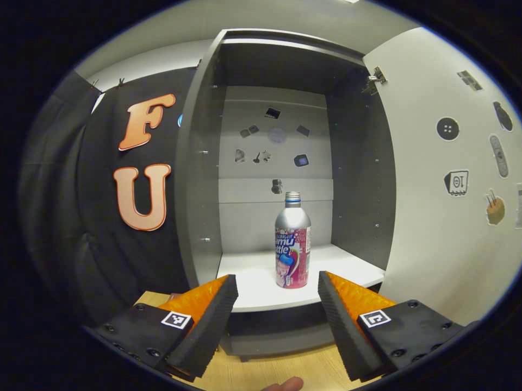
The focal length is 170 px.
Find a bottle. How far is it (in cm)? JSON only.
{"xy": [292, 221], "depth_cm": 27.9}
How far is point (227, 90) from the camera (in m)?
0.472
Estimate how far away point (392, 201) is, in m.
0.297
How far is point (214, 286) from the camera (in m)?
0.118
